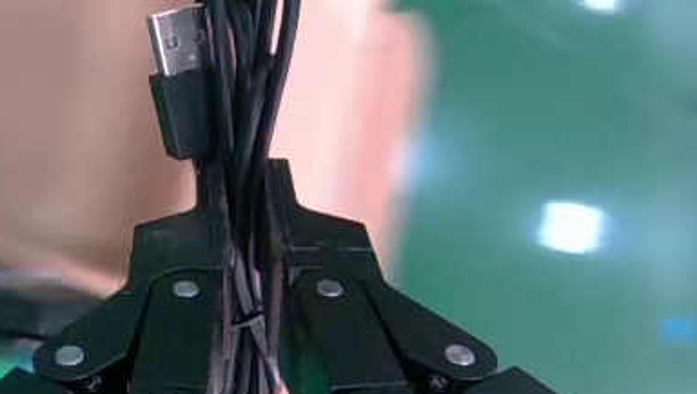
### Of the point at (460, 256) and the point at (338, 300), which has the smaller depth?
the point at (338, 300)

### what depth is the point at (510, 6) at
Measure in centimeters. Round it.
approx. 70 centimeters

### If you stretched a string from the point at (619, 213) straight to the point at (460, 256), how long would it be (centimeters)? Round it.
approx. 25 centimeters

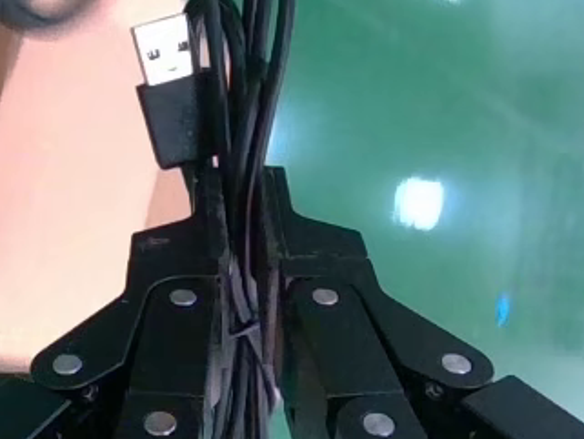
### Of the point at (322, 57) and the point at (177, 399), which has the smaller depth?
the point at (177, 399)

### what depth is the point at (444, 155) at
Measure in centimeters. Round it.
approx. 89 centimeters

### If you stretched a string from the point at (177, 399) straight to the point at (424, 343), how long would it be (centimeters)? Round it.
approx. 4 centimeters

